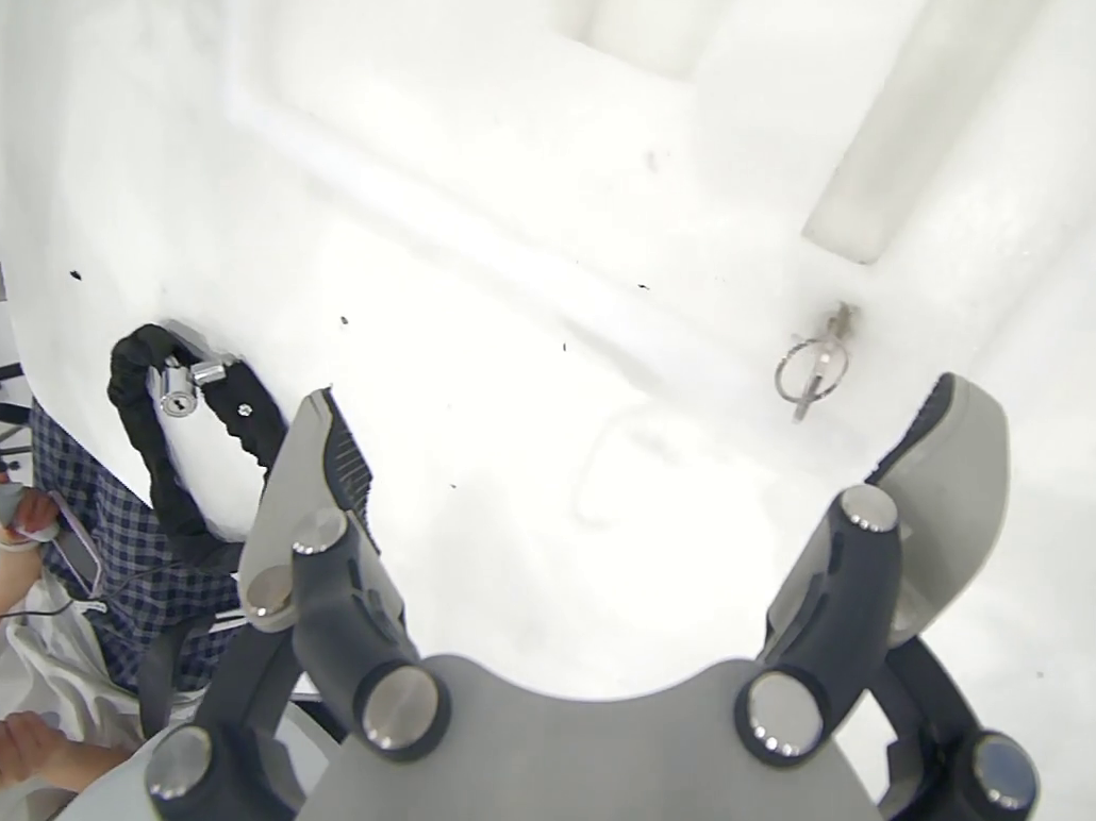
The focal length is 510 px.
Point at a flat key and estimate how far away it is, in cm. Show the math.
Location: (816, 372)
Endpoints: (802, 338), (841, 380)
Size in the image = sqrt((841 - 802)^2 + (380 - 338)^2) = 57 px
Real size: about 1.7 cm
Depth = focal length * real size / size in the image = 510 * 1.7 / 57 = 15.2 cm
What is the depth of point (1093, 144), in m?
0.11
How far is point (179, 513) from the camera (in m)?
0.40
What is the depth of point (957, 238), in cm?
12.8
